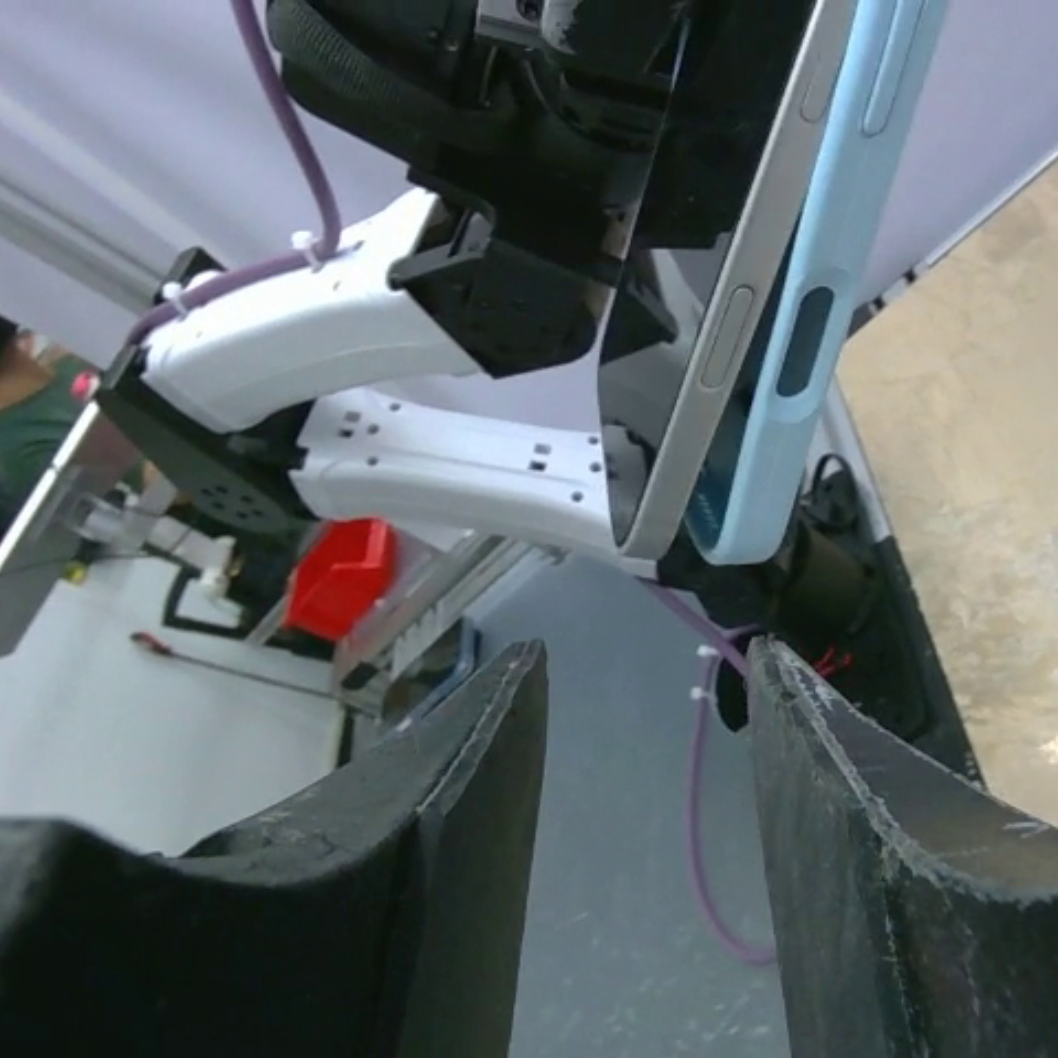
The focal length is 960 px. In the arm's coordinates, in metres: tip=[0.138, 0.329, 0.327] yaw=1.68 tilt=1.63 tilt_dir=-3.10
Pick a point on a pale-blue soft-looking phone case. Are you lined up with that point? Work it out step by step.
Pale-blue soft-looking phone case: pixel (792, 362)
Where the gripper would land if it went straight down: right of the picture
Gap right in the picture ≈ 0.048 m (measured in the arm's xy plane; from this camera angle, the point appears left of the landing spot)
Gap up in the picture ≈ 0.031 m
Picture right, in the arm's axes = (cos(yaw), sin(yaw)) = (cos(1.68), sin(1.68)) = (-0.109, 0.994)
Picture up, in the arm's axes = (-sin(yaw), cos(yaw)) = (-0.994, -0.109)
Move = gap right × picture right + gap up × picture up = 0.048 × (-0.109, 0.994) + 0.031 × (-0.994, -0.109) = (-0.036, 0.044) m
Target = tip + move = (0.138, 0.329) + (-0.036, 0.044) = (0.102, 0.373) m
Length of the move = √((-0.036)² + 0.044²) = 0.057 m
Lined up (within 0.02 m)? 0.057 ≥ 0.02, so no
